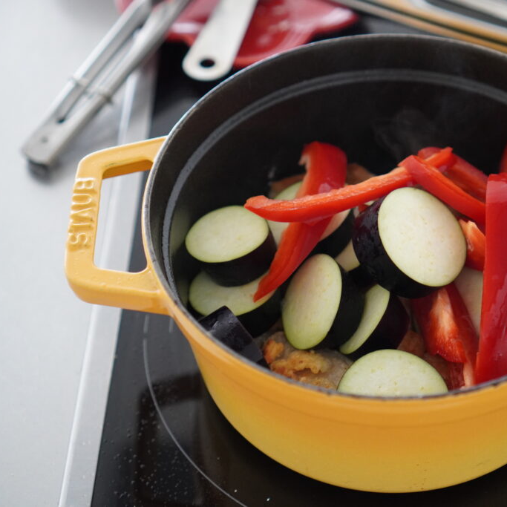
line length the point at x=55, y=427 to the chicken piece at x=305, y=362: 13 centimetres
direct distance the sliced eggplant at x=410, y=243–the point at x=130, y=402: 16 centimetres
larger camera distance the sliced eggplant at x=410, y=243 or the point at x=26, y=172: the point at x=26, y=172
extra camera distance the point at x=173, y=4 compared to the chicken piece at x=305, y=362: 15 centimetres
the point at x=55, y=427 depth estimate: 52 centimetres
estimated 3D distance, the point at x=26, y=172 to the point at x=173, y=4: 13 centimetres
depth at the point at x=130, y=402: 52 centimetres
